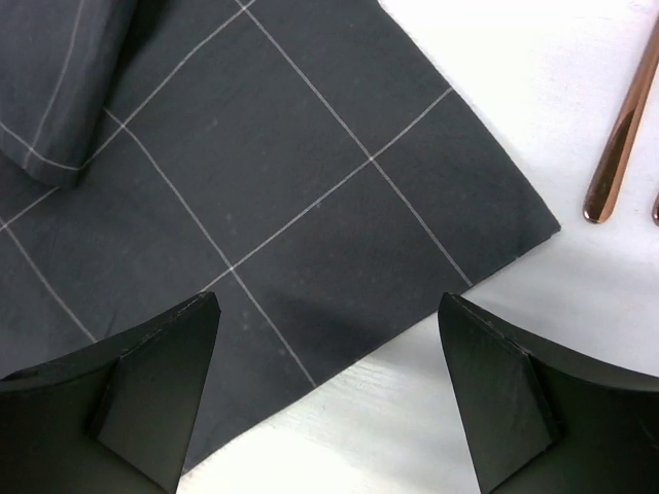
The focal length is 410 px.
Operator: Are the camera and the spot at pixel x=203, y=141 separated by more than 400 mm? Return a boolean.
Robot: False
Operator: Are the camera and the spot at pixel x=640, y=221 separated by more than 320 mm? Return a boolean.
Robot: False
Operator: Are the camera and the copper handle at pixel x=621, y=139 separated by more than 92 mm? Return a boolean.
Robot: True
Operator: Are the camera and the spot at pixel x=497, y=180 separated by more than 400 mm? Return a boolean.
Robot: False
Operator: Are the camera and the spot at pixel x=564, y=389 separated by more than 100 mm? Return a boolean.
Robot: False
